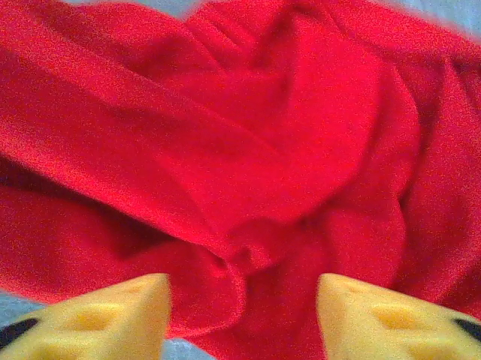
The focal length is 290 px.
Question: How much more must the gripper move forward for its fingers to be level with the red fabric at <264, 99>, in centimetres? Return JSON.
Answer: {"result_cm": 13.6}

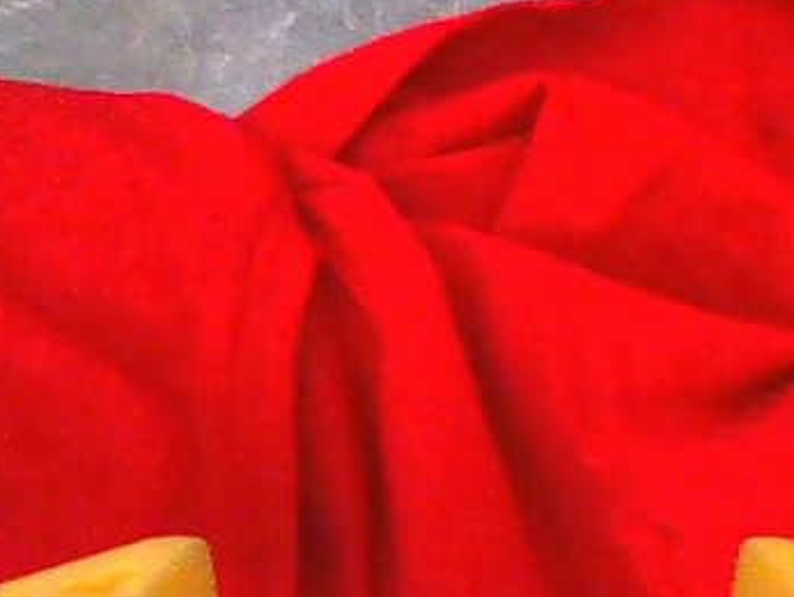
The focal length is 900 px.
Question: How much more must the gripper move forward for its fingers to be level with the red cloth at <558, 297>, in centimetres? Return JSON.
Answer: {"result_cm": 10.5}

